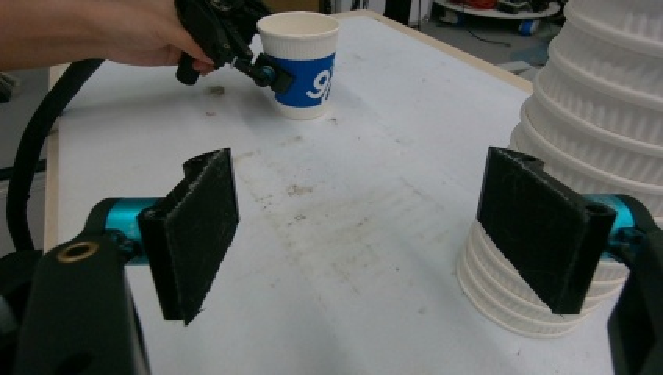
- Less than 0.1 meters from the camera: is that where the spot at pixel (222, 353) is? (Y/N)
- N.
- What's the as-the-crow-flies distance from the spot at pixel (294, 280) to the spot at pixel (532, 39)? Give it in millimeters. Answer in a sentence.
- A straight line from the spot at pixel (294, 280) to the spot at pixel (532, 39) would be 3046 millimeters long.
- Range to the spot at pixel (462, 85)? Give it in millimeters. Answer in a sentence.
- The distance from the camera to the spot at pixel (462, 85) is 441 millimeters.
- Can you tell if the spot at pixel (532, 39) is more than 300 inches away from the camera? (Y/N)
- N.
